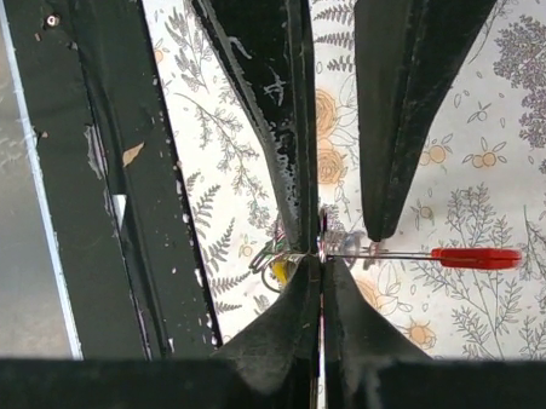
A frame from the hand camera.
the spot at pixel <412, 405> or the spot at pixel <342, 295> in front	the spot at pixel <412, 405>
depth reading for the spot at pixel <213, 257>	16.6 in
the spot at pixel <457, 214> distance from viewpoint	14.5 in
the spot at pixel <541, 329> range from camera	13.8 in
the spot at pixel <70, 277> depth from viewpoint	18.0 in
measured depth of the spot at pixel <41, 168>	18.3 in
